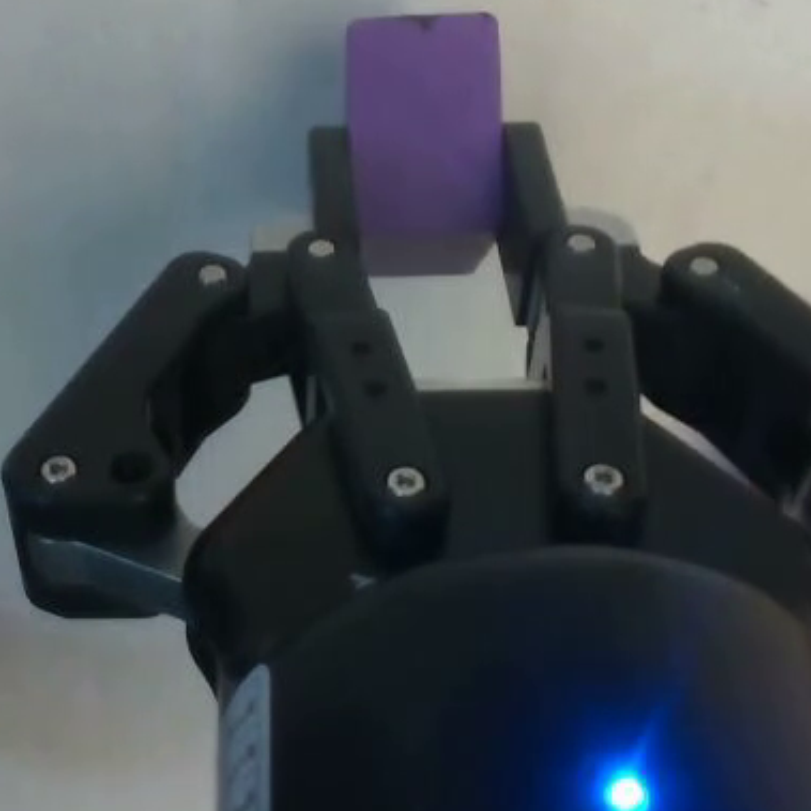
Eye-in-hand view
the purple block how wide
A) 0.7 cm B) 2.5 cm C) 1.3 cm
B
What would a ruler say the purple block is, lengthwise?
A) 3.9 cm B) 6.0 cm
A
